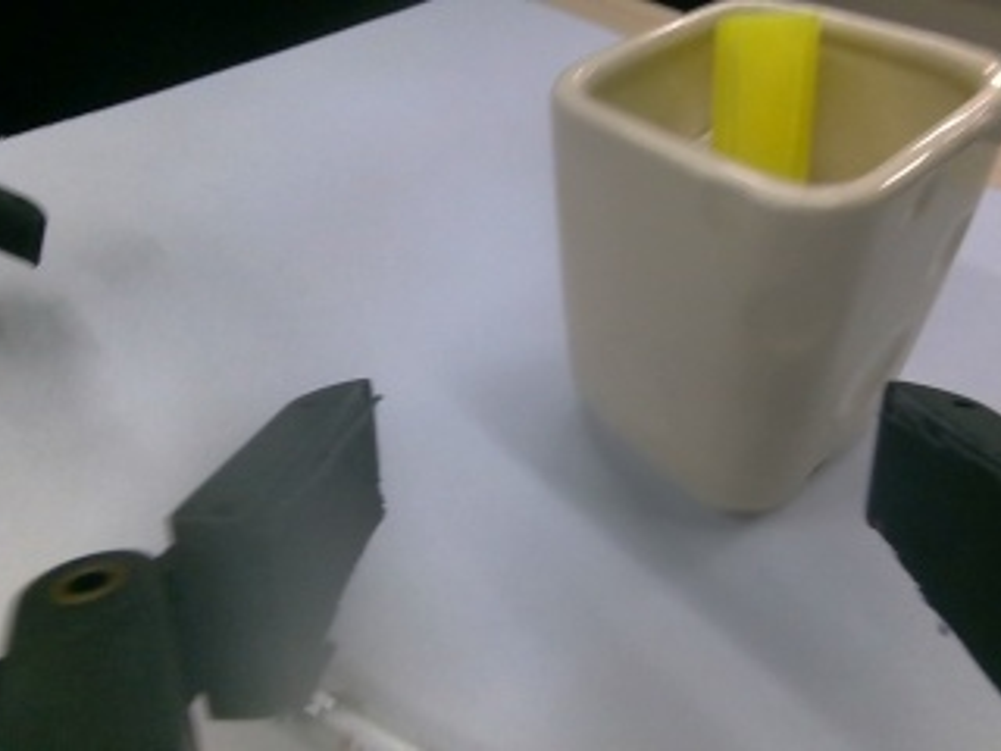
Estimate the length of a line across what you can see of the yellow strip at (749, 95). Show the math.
Actual size ≈ 2.6 cm
Edge pixels: (711, 94), (814, 99)
Apparent size = √((814 - 711)² + (99 - 94)²) = 103 px
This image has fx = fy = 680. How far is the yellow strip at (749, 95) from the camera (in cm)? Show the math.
Distance = focal length · actual size / apparent size = 680 · 2.6 / 103 = 17.2 cm
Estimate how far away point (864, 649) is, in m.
0.168
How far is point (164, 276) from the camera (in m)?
0.286
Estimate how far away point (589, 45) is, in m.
0.421
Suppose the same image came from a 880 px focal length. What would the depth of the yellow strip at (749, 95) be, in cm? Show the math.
Distance = focal length · actual size / apparent size = 880 · 2.6 / 103 = 22.2 cm
